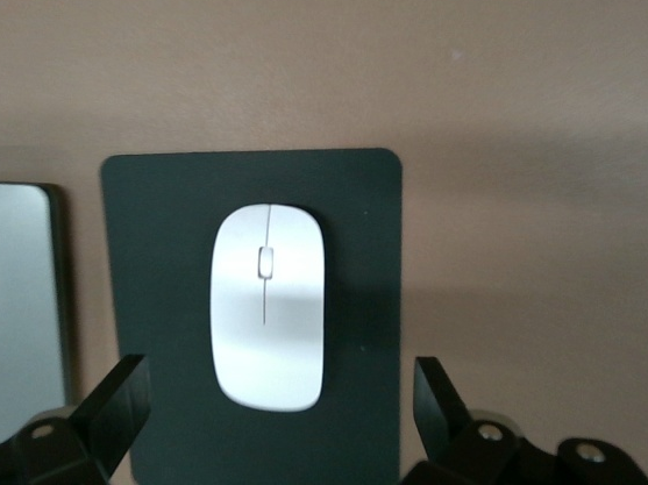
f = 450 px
For a two-finger grasp, how wide is the white mouse in m? Reply in plain English. Answer: I'd estimate 0.057 meters.
The white mouse is how far from the camera in m? Reply in plain English. Answer: 0.222 meters.
